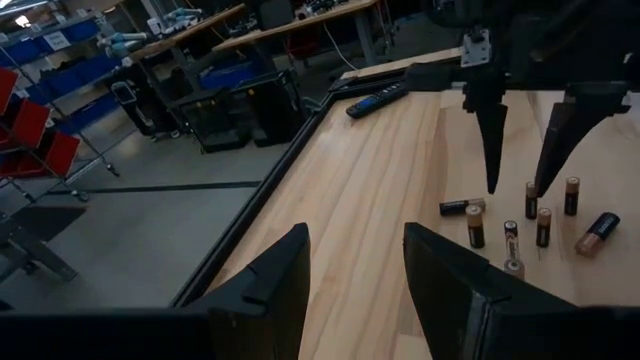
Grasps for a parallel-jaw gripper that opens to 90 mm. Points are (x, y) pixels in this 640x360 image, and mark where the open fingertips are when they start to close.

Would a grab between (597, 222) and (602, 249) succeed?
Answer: No

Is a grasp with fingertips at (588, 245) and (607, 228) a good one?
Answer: No

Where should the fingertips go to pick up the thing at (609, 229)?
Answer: [[575, 228], [622, 247]]

